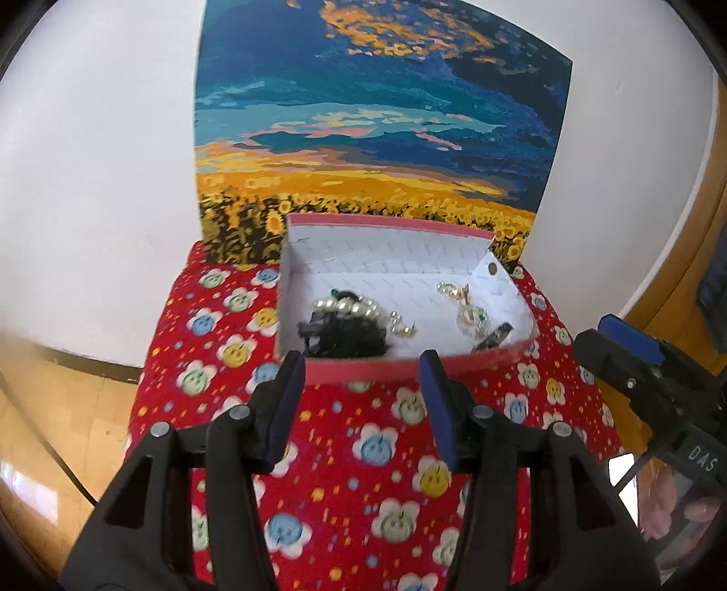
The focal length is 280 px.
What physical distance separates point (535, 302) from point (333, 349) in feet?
1.113

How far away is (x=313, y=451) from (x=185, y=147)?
0.389 m

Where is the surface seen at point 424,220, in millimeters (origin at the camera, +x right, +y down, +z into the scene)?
(78, -84, 323)

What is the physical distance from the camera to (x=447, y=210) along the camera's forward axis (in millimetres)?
351

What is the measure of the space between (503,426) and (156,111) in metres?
0.455

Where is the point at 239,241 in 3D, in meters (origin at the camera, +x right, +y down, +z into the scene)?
(-0.156, -0.064, 0.338)

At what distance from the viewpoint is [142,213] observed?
33.1 cm

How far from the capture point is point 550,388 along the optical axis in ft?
0.882

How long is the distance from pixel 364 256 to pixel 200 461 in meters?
0.318

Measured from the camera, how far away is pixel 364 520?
0.163m

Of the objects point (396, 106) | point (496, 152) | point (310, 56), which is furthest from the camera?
point (496, 152)

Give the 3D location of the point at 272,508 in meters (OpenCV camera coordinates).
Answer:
(-0.067, 0.170, 0.160)

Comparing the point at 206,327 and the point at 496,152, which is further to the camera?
the point at 496,152

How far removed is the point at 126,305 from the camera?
0.442 metres

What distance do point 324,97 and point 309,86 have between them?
0.85 inches

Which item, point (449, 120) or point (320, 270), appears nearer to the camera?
point (449, 120)

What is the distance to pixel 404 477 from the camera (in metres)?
0.194

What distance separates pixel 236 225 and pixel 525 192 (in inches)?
16.12

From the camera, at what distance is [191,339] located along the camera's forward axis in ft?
0.845

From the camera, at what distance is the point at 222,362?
0.808 feet

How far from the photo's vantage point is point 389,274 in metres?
0.378

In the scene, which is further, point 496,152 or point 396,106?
point 496,152

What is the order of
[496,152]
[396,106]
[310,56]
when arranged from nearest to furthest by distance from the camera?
[310,56]
[396,106]
[496,152]
